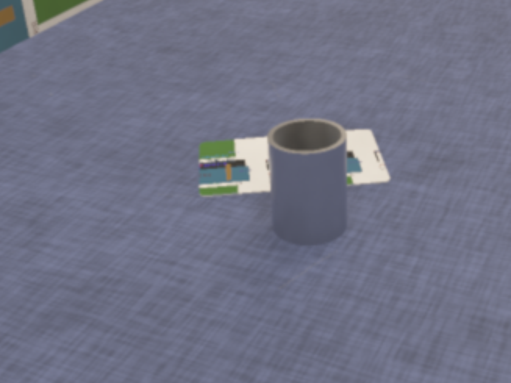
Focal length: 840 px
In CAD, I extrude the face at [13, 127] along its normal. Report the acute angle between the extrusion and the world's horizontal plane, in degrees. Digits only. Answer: 90
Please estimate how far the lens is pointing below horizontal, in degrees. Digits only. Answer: 30
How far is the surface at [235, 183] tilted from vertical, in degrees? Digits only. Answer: 90
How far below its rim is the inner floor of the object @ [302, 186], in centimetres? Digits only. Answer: 3.8
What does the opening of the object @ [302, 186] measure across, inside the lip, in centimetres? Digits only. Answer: 2.7
